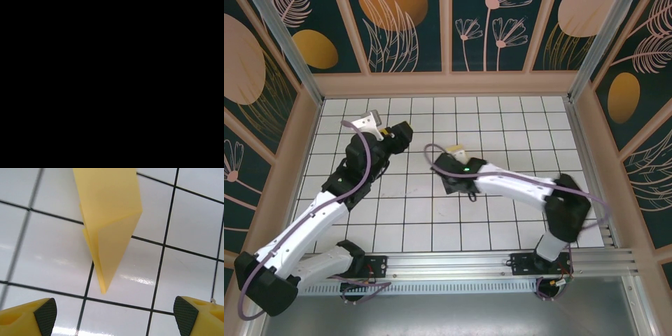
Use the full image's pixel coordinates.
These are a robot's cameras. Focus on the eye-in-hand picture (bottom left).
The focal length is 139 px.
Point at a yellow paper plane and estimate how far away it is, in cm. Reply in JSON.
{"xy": [108, 214], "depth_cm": 19.9}
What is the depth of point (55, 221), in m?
0.19
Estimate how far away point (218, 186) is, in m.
0.24
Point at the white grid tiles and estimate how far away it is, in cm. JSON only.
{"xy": [185, 220], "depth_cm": 22.4}
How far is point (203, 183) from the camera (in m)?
0.23
